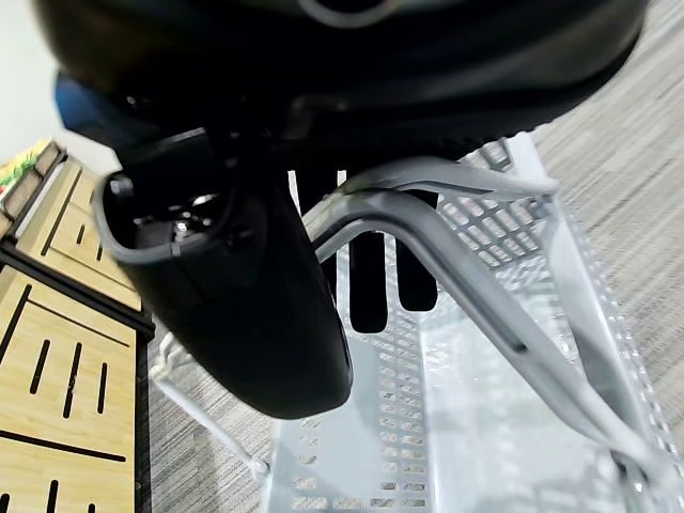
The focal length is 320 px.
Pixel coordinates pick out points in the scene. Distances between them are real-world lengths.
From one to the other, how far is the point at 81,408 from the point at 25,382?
15.3cm

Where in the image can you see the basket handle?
[433, 243]

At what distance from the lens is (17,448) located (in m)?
0.707

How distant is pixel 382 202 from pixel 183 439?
1.244 m

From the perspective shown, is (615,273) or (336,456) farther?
(615,273)

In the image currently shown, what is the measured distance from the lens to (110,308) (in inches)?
50.06

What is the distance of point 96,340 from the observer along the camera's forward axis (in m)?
1.114

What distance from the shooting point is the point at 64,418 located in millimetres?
838

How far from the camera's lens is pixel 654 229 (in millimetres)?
638

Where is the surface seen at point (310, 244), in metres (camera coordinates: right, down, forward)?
(-0.006, -0.005, 0.068)

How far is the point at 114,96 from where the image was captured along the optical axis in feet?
0.169

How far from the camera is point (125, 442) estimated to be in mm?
921

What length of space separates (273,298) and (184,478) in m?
1.178

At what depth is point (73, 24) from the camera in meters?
0.043

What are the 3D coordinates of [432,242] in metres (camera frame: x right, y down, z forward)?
(0.022, -0.006, 0.078)

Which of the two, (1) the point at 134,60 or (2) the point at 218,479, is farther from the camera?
(2) the point at 218,479

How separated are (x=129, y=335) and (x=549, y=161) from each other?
5.088ft

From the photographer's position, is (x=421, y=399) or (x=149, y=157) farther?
(x=421, y=399)
